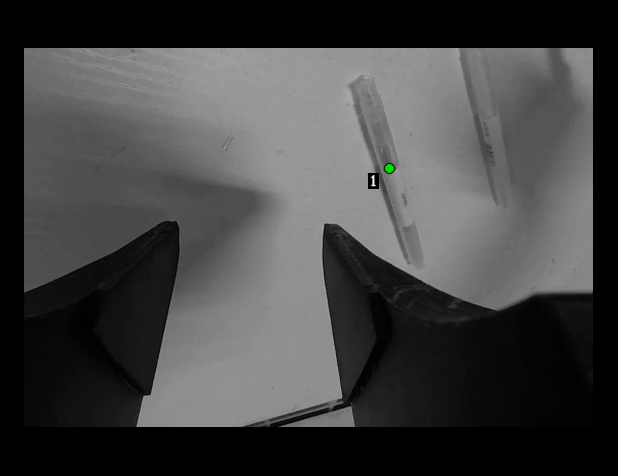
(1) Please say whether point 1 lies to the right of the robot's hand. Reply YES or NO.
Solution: YES
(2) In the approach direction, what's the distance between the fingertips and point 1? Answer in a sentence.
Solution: For the fingertips to be even with point 1, the arm must advance 5.7 cm.
